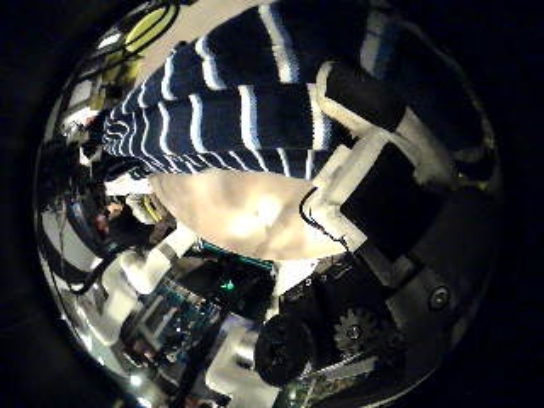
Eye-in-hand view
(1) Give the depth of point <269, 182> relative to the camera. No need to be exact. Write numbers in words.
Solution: Twenty-four centimetres
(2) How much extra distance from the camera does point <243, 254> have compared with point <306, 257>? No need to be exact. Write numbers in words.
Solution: Seven centimetres
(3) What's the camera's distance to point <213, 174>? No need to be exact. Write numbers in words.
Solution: Twenty-seven centimetres
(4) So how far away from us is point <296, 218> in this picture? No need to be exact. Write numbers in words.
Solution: Twenty-five centimetres
